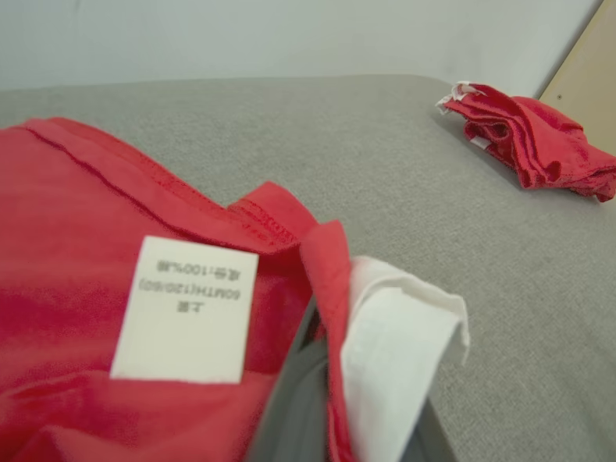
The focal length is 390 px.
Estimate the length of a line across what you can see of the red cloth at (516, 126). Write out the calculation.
True size ≈ 18.9 cm
Opposite edges: (464, 84), (605, 200)
Size in pixels = √((605 − 464)² + (200 − 84)²) = 183 px
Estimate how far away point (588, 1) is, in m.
1.10
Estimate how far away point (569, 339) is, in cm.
25.1
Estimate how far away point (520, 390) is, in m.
0.21
